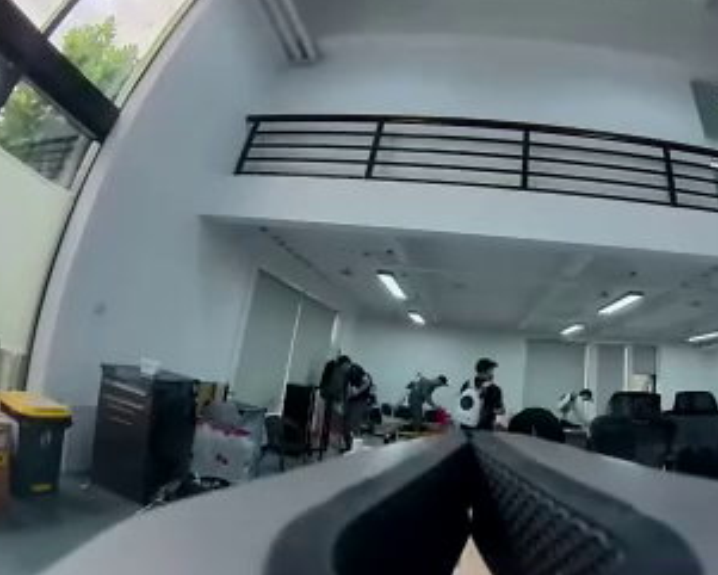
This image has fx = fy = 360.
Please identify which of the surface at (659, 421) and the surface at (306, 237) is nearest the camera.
surface at (659, 421)
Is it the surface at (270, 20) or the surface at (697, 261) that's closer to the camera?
surface at (697, 261)
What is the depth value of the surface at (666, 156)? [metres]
2.59
